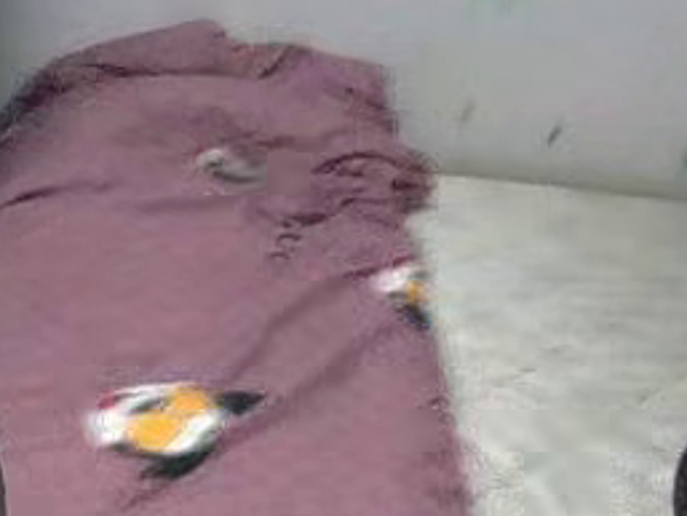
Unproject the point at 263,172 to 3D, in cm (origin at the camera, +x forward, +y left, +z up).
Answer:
(114.7, 8.5, 8.6)

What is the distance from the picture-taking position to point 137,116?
3.846 ft

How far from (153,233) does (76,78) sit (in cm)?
33.8

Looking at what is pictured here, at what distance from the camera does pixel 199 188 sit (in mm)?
1085

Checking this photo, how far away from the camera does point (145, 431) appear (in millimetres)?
747

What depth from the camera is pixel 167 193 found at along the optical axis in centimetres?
106.2

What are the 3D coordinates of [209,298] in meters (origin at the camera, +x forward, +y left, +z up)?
(0.925, 0.115, -0.036)

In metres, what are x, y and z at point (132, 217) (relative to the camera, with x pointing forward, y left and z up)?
(1.018, 0.198, 0.036)

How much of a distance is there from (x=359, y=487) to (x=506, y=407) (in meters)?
0.213

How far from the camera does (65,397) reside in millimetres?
776

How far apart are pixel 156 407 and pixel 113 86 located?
0.551 m

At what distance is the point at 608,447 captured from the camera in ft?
2.795

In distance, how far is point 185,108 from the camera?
1201mm

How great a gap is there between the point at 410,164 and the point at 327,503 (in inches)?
24.10

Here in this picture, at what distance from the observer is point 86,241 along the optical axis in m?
0.976

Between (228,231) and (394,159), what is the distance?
27.6 cm

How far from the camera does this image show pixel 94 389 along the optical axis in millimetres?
790

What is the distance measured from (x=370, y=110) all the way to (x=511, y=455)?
0.578 metres
